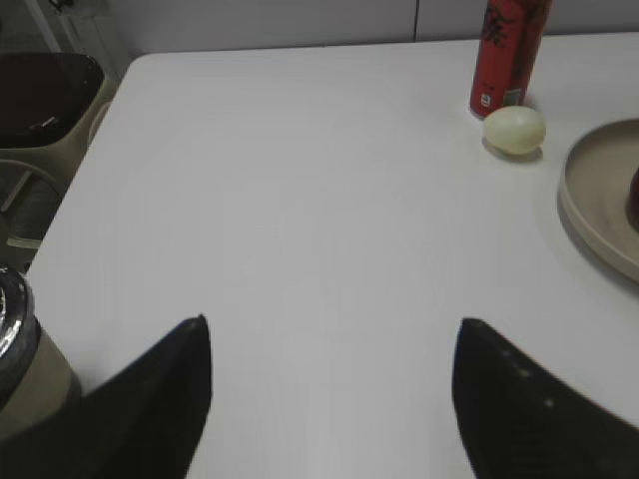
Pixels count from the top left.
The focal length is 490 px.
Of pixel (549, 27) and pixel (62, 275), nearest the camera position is pixel (62, 275).
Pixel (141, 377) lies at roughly 8.8 centimetres from the camera.
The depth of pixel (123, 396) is 8.2 centimetres.
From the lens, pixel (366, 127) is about 55.9 centimetres away.
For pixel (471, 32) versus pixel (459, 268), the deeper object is pixel (471, 32).
